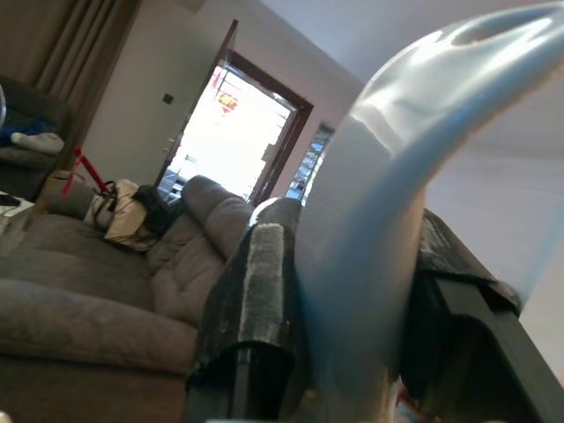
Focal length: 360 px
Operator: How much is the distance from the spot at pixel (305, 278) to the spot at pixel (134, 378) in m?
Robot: 1.016 meters or so.
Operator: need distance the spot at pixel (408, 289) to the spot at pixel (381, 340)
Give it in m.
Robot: That's roughly 0.010 meters.
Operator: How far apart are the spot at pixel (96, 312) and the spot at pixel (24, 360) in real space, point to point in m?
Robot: Close to 0.171 meters.
